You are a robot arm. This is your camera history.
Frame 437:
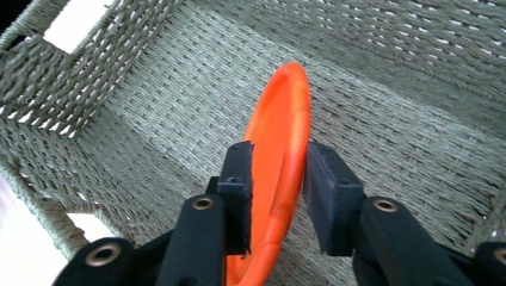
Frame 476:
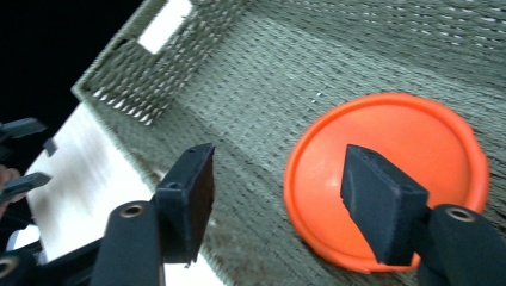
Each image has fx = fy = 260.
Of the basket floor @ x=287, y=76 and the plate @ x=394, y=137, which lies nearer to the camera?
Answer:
The plate is closest.
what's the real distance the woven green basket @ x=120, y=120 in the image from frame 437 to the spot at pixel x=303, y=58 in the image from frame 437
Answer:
Straight line: 221 millimeters.
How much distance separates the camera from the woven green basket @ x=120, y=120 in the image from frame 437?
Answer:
Close to 305 millimeters.
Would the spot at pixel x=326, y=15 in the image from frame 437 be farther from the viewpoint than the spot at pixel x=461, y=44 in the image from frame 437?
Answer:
Yes.
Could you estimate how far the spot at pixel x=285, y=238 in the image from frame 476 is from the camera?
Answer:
It's 243 millimeters away.
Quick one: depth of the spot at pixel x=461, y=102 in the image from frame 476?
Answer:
220 millimeters or so.
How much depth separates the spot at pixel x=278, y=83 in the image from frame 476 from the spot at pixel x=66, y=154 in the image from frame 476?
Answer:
I'd say 162 millimeters.
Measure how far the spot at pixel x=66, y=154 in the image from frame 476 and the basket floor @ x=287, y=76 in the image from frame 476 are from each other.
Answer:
430 millimeters or so.
